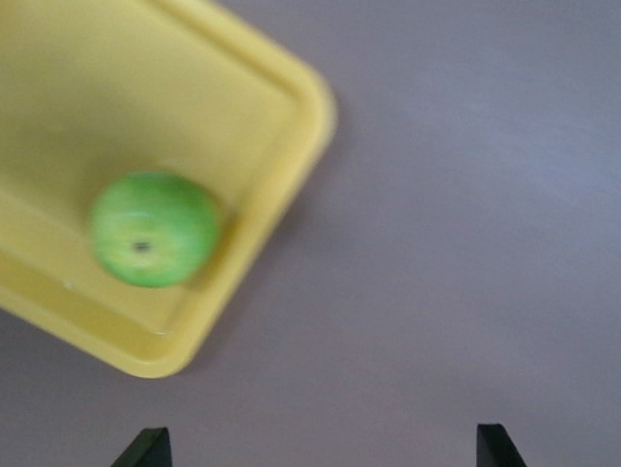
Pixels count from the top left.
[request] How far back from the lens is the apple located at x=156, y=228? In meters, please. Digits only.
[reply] 0.326
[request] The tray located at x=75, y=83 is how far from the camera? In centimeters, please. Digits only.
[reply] 38.0
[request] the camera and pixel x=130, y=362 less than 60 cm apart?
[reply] Yes
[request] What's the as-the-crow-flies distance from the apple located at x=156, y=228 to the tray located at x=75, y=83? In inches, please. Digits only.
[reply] 5.3
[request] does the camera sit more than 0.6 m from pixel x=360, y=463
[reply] No
